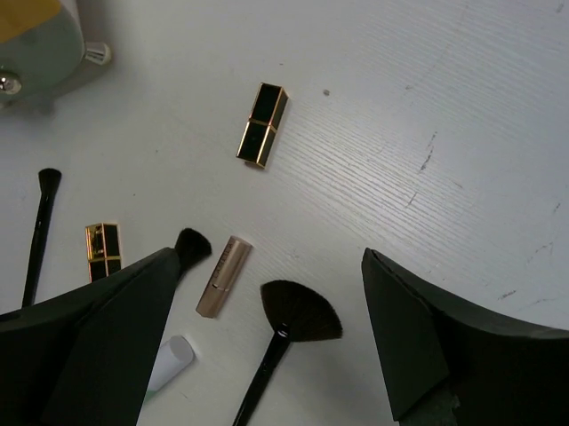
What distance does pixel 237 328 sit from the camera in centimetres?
33.2

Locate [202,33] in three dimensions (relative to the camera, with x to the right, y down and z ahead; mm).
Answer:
(-88, -197, 367)

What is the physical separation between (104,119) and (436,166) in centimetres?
35.3

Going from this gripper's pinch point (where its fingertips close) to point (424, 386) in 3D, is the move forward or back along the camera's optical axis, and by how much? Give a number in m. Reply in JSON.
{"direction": "back", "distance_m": 0.062}

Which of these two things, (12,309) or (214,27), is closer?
(214,27)

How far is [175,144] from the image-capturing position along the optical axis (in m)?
0.365

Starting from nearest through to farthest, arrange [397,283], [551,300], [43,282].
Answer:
[397,283], [551,300], [43,282]

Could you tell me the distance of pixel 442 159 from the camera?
0.975ft

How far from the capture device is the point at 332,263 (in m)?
0.314

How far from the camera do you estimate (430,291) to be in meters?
0.099

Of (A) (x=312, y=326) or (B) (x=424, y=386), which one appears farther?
(A) (x=312, y=326)

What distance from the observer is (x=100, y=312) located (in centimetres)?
8.7

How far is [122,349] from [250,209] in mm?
243

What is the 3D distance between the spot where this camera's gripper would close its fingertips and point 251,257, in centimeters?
18.7

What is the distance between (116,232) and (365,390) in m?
0.293

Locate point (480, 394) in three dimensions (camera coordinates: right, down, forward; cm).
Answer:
(3.7, 3.3, 6.5)

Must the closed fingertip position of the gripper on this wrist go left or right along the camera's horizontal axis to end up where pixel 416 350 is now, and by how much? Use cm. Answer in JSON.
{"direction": "right", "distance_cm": 4.2}

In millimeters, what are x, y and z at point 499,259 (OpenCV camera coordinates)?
(174, 34, 280)

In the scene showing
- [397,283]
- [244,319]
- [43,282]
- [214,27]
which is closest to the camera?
[397,283]

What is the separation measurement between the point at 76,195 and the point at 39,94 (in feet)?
0.463

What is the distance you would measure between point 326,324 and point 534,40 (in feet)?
0.971

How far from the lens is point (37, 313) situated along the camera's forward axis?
3.06 inches

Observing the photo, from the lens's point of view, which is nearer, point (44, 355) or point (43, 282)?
point (44, 355)

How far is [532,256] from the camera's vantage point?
0.900ft

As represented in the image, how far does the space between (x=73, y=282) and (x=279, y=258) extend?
24.1 centimetres

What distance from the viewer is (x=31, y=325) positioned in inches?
2.64

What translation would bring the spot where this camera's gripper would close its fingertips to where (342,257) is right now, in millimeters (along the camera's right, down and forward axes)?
(58, 19, 163)
